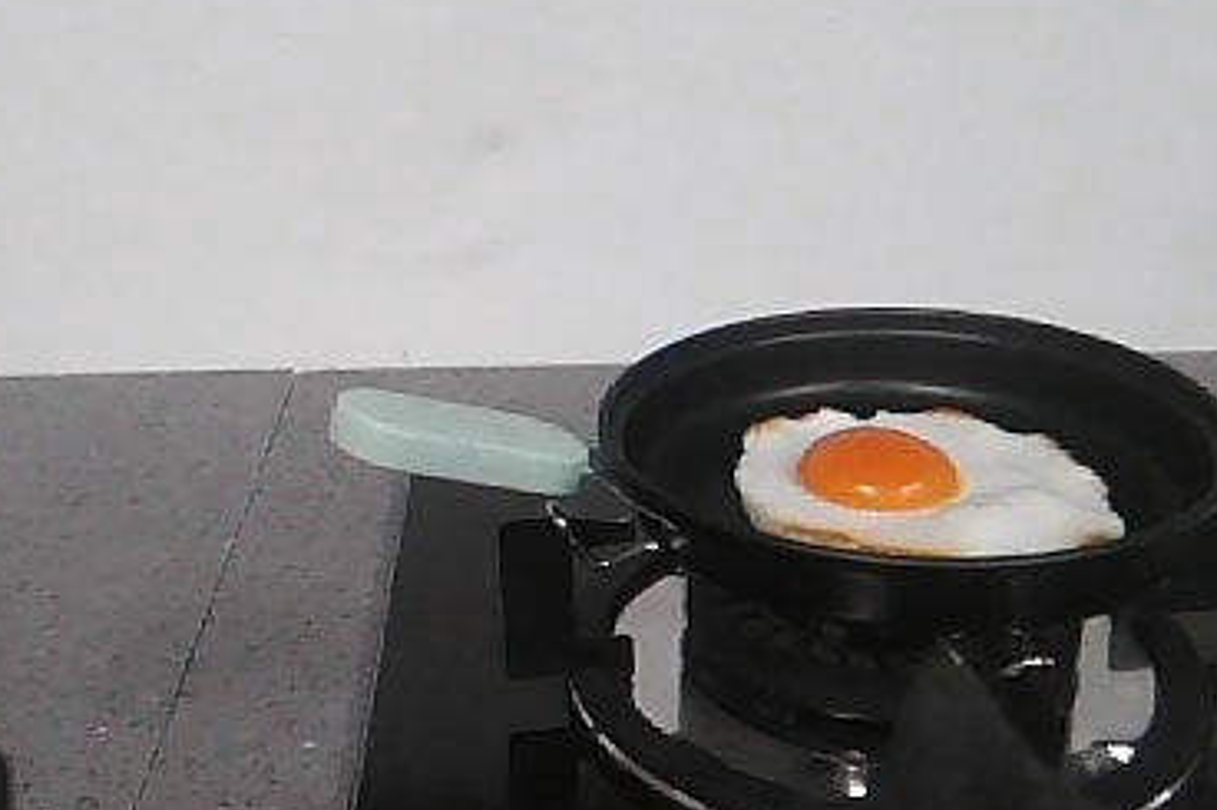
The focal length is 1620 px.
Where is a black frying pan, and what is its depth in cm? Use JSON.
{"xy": [1126, 411], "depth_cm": 47.2}
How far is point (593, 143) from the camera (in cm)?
69.4
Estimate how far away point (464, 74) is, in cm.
68.1
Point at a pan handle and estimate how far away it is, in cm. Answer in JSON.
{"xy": [405, 434], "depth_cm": 37.1}
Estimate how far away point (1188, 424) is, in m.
0.45
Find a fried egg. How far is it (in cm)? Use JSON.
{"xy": [934, 484], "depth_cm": 43.2}
